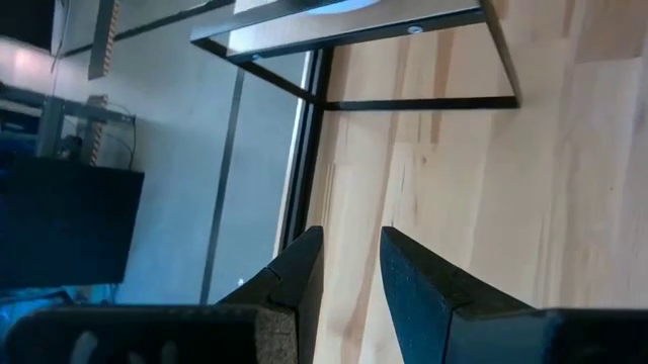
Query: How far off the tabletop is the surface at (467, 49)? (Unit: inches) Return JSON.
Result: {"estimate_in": 0.0}
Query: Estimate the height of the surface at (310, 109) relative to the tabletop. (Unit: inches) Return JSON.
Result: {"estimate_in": 0.7}
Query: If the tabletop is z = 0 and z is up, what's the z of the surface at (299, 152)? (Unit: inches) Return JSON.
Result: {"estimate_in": 0.6}
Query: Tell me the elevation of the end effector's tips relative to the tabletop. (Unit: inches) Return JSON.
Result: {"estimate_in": 8.2}
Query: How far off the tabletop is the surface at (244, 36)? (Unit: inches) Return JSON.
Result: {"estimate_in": 6.0}
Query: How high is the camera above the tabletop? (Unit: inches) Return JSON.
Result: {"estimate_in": 12.0}
